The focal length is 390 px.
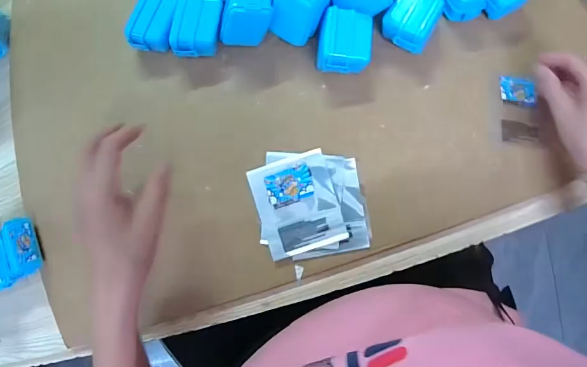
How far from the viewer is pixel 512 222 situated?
35.3 centimetres

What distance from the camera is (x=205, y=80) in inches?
15.07

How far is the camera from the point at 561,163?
34.6 cm

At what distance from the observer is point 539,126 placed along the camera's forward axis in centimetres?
34.9

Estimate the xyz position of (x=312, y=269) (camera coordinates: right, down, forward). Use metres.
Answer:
(0.017, 0.080, 0.360)

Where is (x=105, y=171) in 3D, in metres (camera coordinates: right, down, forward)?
(-0.145, -0.011, 0.276)

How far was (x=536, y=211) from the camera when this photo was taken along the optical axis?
13.80 inches

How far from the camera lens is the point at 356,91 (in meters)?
0.369

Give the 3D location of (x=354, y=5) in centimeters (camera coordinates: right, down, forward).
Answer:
(5.1, -16.7, 33.4)

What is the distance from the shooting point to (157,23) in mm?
349

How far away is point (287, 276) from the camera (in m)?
0.361

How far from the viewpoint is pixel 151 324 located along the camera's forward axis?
1.232ft
